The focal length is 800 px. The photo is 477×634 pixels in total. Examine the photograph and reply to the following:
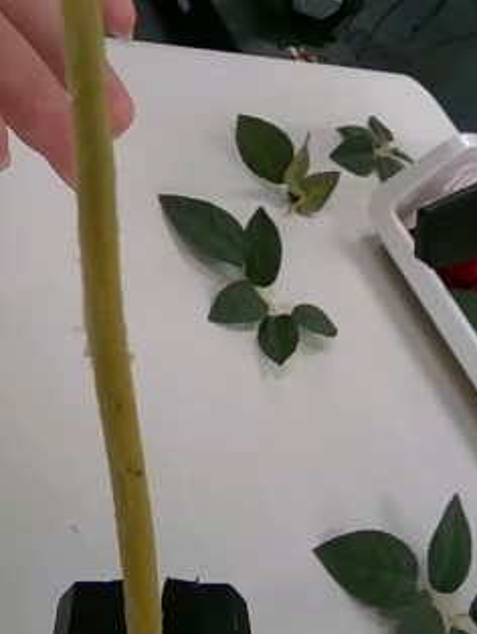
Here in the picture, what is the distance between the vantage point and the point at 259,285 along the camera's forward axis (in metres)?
0.576

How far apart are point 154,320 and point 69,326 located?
0.216 feet

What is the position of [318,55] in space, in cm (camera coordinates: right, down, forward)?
(26.0, -84.4, 251.0)

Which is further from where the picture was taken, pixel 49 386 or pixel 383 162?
pixel 383 162

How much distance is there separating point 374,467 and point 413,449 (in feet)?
0.183

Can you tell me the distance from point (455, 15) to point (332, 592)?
4.876 metres

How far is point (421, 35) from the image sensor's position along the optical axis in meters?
4.056

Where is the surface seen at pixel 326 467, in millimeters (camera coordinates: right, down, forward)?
(55, 95, 533)

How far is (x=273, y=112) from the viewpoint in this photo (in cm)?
75.0

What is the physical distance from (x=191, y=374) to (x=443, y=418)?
0.263 metres

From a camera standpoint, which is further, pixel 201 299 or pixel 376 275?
pixel 376 275

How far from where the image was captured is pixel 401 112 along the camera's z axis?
99.1 cm

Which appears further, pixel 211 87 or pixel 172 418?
pixel 211 87

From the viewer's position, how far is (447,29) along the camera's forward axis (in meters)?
4.436

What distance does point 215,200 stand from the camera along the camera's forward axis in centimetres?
60.3

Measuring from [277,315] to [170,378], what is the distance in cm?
11.8

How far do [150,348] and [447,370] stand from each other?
0.330 meters

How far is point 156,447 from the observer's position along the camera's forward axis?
442 mm

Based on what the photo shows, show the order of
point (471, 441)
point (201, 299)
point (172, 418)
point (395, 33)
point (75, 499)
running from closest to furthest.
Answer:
point (75, 499), point (172, 418), point (201, 299), point (471, 441), point (395, 33)

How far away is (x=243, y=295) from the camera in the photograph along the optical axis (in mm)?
556

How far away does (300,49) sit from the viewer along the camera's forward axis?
2423 millimetres

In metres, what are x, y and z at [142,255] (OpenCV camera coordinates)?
(-0.062, -0.040, 0.512)

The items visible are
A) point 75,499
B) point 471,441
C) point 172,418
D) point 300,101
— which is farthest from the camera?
point 300,101
